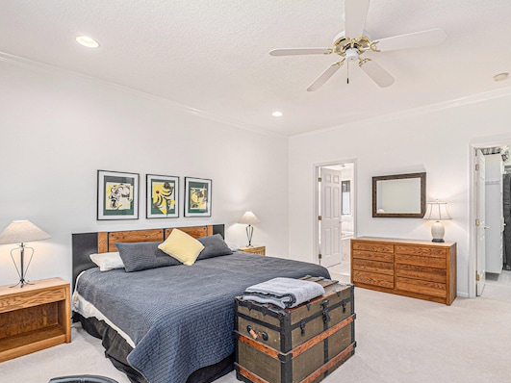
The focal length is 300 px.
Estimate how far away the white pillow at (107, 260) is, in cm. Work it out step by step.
Endpoints: (93, 262), (122, 260)
Actual span ≈ 31.2 cm
Span in pixels = sqrt((122 - 93)^2 + (262 - 260)^2) = 29 px
Depth = focal length * actual span / span in pixels = 300 * 31.2 / 29 = 322.8 cm
